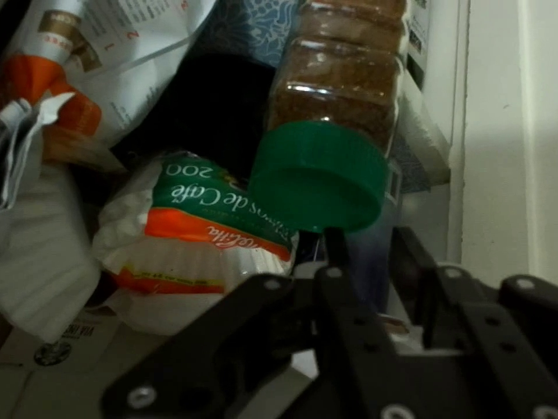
**Question:** How far away does the brown-filled jar at [340, 81] sit from the point where this was shot in cm? Leave out the unit.
**Answer:** 18.8

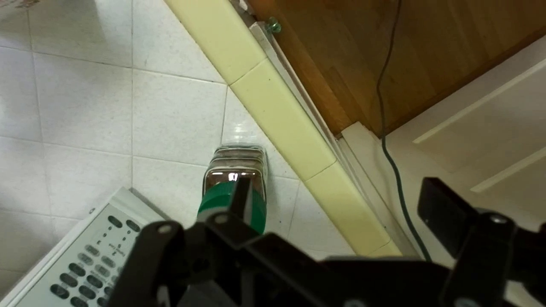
**Question:** How far away does the spot at [442, 215] sit from the point where this was shot in cm? Leave out the unit.
**Answer:** 13.8

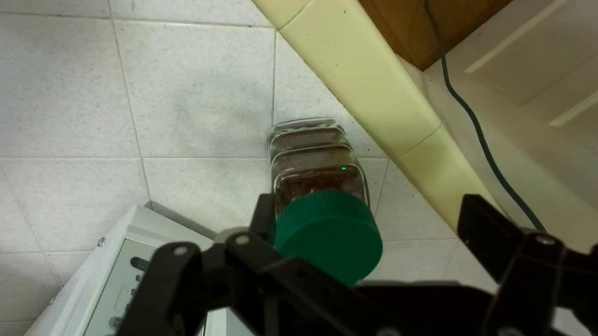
**Question:** How far away does the green lid at [330, 238] sit from the point where this was shot in cm? Leave out the unit.
**Answer:** 19.7

